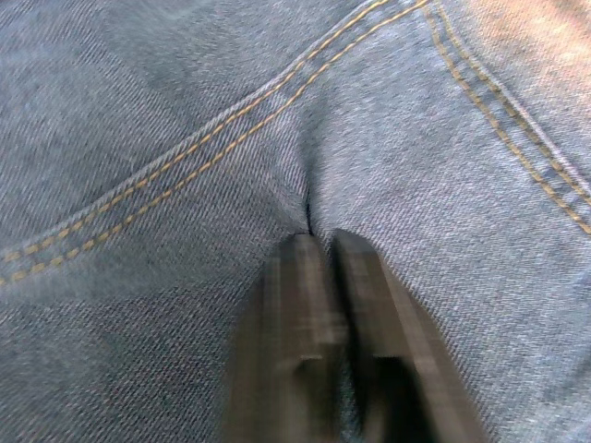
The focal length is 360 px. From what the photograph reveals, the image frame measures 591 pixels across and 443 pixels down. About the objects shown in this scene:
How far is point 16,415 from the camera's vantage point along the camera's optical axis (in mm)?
73

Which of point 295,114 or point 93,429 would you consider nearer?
point 93,429

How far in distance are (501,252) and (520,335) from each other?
0.022 meters

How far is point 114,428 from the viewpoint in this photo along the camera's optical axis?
0.076 meters

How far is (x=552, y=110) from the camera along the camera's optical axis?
0.108 meters

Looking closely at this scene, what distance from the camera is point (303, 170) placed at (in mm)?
102

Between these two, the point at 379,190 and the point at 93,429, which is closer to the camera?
the point at 93,429

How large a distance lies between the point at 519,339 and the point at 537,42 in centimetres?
9.4

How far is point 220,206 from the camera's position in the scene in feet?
0.311

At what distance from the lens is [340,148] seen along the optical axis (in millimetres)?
104

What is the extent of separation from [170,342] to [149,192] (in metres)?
0.037

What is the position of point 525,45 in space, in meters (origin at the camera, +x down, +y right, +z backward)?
(-0.055, 0.076, -0.116)

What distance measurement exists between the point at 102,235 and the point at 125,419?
0.042m

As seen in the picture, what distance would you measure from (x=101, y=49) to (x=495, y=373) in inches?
5.33

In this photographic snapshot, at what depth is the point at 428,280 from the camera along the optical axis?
9.4 cm

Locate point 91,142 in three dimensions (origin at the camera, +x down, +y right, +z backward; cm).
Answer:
(-1.8, -5.2, -9.2)

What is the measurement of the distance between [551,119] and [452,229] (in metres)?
0.048

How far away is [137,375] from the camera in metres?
0.080

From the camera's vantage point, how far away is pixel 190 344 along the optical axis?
0.083 meters

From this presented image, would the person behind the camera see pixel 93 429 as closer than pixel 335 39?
Yes

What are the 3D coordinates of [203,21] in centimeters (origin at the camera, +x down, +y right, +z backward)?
(-5.8, -2.7, -10.8)
